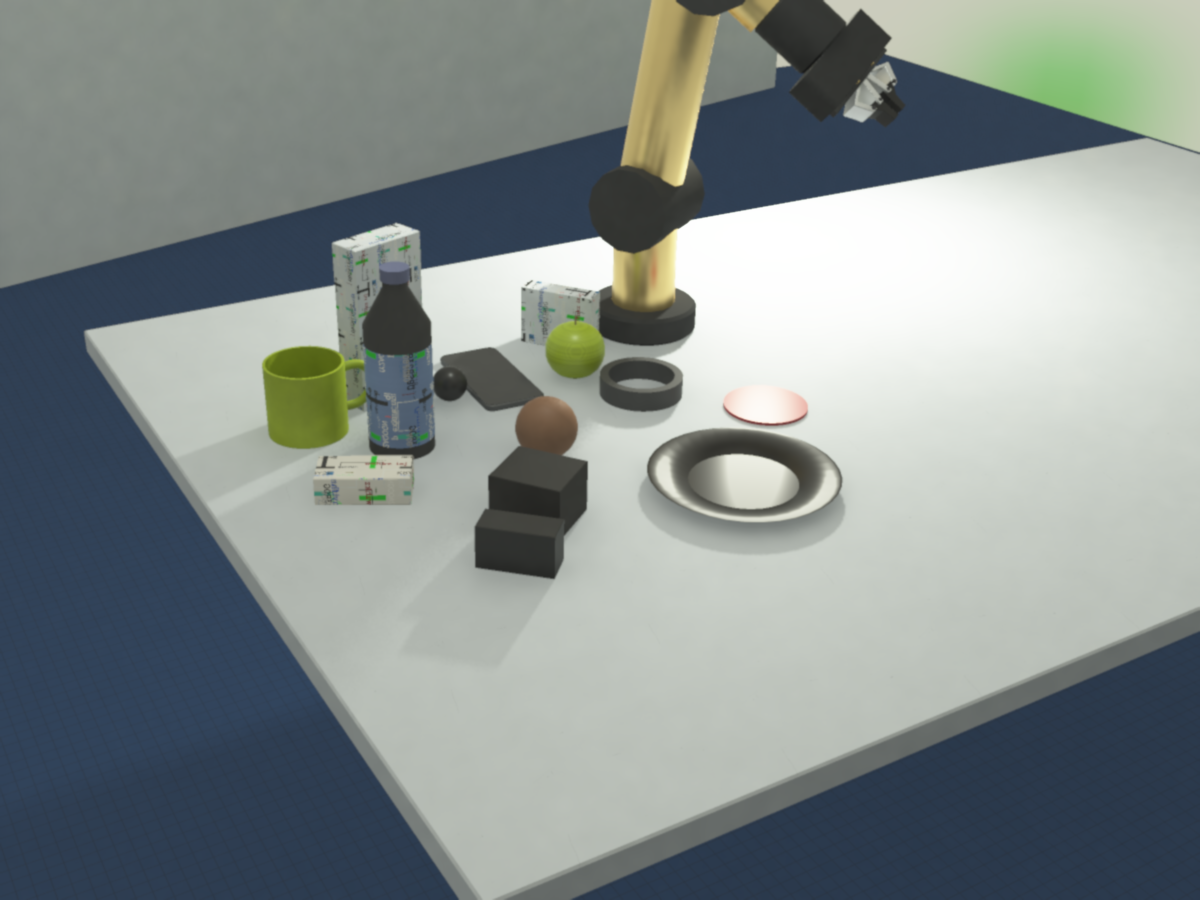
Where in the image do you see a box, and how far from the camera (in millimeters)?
[554,308], 1732 millimeters

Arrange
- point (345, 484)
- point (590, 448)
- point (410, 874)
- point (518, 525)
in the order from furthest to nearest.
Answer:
1. point (410, 874)
2. point (590, 448)
3. point (345, 484)
4. point (518, 525)

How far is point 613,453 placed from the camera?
4.980 ft

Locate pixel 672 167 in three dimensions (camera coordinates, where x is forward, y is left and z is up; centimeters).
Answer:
(168.6, -8.5, 33.2)

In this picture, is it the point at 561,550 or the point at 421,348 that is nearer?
the point at 561,550

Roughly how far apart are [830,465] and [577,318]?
40.3 cm

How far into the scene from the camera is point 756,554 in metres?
1.348

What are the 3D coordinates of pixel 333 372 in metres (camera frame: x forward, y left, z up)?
(1.489, 0.277, 0.080)

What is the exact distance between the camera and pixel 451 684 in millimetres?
1162

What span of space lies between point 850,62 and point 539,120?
170.96 inches

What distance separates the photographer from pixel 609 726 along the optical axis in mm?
1120

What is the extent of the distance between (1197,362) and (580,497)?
856 mm

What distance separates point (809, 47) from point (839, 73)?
1.65 inches

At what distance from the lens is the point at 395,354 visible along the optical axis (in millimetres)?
1435

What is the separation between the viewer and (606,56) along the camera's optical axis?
5890 millimetres

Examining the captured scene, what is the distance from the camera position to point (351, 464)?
4.661ft

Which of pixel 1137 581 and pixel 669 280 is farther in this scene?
pixel 669 280

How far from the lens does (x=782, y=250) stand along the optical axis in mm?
2079

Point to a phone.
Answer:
[493,379]
